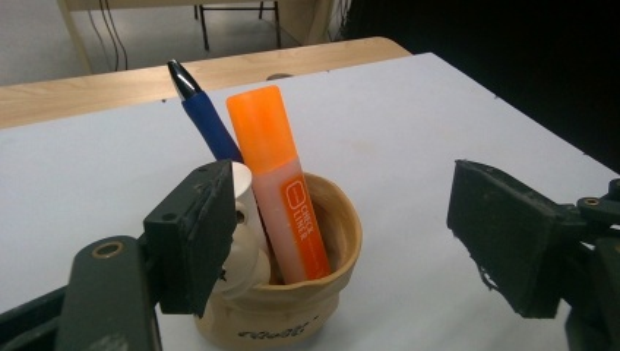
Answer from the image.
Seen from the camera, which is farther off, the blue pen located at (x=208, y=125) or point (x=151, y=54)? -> Point (x=151, y=54)
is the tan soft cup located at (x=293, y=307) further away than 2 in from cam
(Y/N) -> Y
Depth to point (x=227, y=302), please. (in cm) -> 13.1 cm
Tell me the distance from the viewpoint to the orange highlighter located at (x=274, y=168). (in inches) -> 5.6 in
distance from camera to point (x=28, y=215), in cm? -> 21.2 cm
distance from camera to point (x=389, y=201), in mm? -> 271 mm
